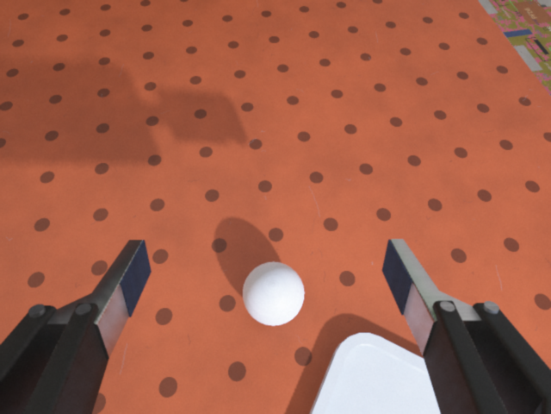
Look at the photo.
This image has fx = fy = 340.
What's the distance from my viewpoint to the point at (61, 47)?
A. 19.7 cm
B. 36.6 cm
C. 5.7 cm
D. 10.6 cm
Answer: B. 36.6 cm
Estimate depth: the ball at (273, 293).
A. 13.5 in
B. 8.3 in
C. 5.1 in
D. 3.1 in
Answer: B. 8.3 in
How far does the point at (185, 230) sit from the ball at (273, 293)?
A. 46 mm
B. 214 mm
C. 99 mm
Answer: C. 99 mm
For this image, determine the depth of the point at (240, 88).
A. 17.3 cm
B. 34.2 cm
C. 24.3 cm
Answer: B. 34.2 cm
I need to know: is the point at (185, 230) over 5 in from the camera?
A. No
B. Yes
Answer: B. Yes
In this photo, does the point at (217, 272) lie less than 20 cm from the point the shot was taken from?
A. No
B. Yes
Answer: A. No
